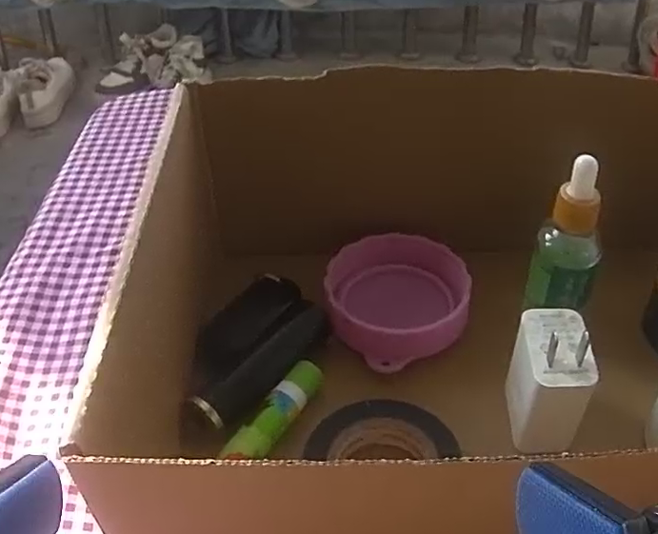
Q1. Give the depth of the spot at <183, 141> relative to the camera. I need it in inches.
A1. 11.6 in

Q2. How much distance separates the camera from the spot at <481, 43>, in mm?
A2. 1589 mm

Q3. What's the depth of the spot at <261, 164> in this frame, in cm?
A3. 34.4 cm

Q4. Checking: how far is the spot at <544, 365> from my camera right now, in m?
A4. 0.258 m

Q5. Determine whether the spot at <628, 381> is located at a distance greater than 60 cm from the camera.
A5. No

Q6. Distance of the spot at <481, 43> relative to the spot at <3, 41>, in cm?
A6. 113.7 cm

